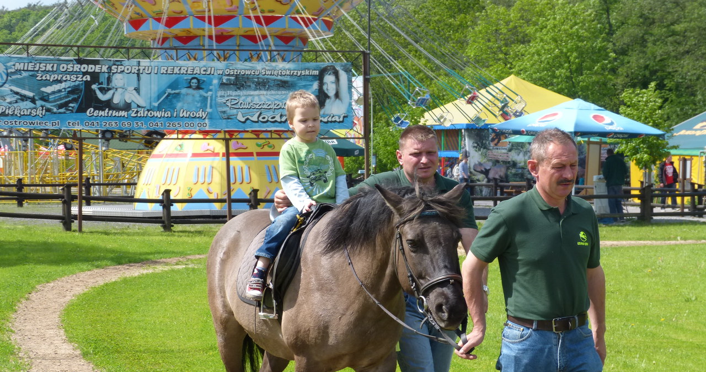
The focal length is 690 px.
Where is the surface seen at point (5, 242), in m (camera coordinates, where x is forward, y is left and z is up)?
(14.52, 7.35, -1.19)

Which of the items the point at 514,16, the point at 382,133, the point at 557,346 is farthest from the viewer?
the point at 514,16

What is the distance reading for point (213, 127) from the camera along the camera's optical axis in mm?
16203

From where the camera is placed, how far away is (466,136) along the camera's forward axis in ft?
102

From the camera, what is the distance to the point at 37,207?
2514cm

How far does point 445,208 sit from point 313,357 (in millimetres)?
1223

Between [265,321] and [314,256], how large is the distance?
27.6 inches

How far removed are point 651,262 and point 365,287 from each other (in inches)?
407

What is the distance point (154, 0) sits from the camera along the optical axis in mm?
19500

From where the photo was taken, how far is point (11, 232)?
1631 cm

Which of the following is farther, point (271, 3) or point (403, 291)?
point (271, 3)

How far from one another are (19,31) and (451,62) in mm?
57812

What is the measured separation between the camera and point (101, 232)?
17.1 m

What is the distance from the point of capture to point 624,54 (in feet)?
160

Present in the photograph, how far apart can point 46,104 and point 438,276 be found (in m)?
14.4

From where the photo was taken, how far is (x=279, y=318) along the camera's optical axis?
428cm

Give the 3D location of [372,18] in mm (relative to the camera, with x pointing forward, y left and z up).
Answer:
(22953, -654, 5593)

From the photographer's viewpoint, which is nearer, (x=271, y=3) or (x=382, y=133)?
(x=271, y=3)

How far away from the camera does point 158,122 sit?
52.6 ft

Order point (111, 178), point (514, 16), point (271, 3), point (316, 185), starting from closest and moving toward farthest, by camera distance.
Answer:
1. point (316, 185)
2. point (271, 3)
3. point (111, 178)
4. point (514, 16)

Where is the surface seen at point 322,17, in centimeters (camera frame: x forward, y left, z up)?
(2108, 92, 517)

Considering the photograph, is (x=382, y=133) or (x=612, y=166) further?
(x=382, y=133)

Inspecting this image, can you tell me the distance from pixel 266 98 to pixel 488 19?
3354 cm
